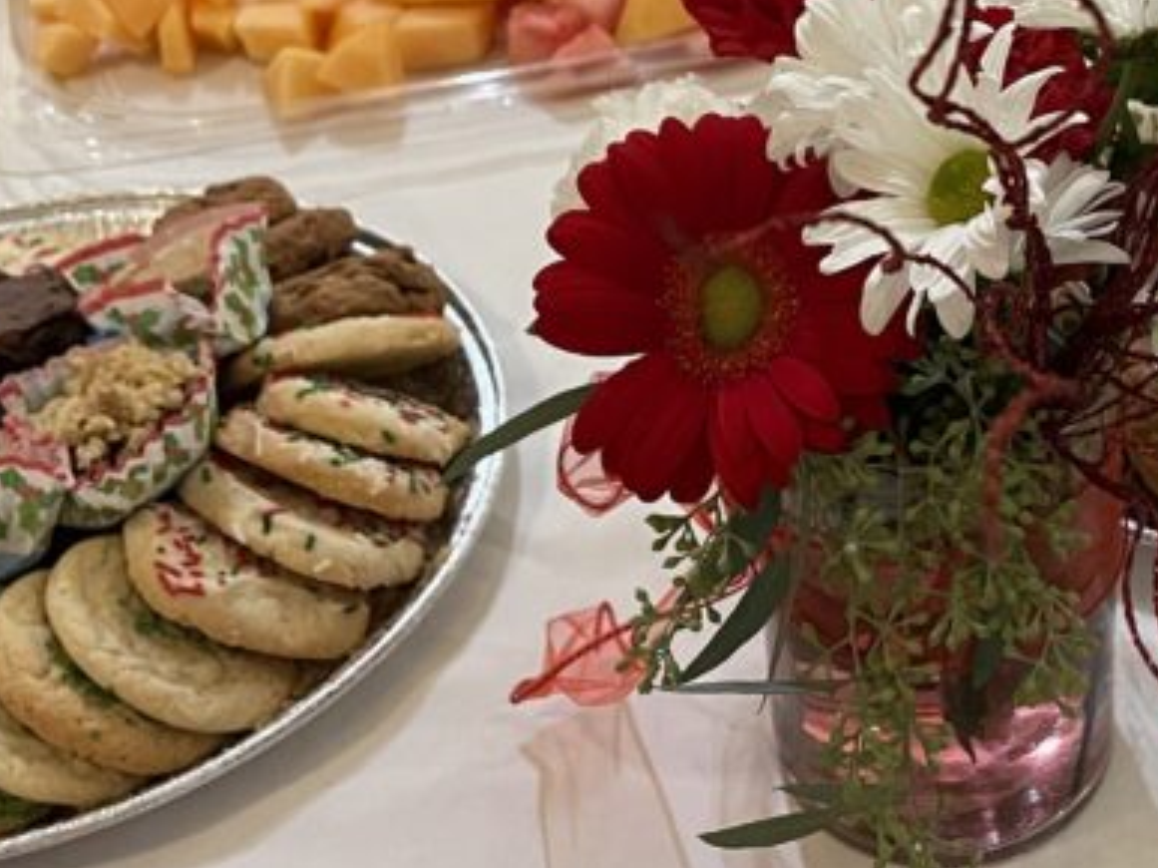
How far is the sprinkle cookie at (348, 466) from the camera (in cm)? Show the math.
Endpoints: (218, 431), (447, 507)
Real size ≈ 9.6 cm
Size in the image = √((447 − 218)² + (507 − 431)²) = 241 px
Focal length ≈ 2400 px
Distance = focal length × real size ÷ size in the image = 2400 × 9.6 ÷ 241 = 95.6 cm
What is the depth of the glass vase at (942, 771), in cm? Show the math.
Endpoints: (792, 804), (1115, 511)
Real size ≈ 14.8 cm
Size in the image = √((1115 − 792)² + (804 − 511)²) = 436 px
Distance = focal length × real size ÷ size in the image = 2400 × 14.8 ÷ 436 = 81.5 cm
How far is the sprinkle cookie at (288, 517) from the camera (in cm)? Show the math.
Endpoints: (179, 493), (419, 576)
Real size ≈ 9.9 cm
Size in the image = √((419 − 179)² + (576 − 493)²) = 254 px
Distance = focal length × real size ÷ size in the image = 2400 × 9.9 ÷ 254 = 93.5 cm
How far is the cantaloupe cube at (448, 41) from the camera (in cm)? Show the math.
Endpoints: (397, 41), (491, 41)
Real size ≈ 5.3 cm
Size in the image = 491 − 397 = 94 px
Distance = focal length × real size ÷ size in the image = 2400 × 5.3 ÷ 94 = 135.3 cm
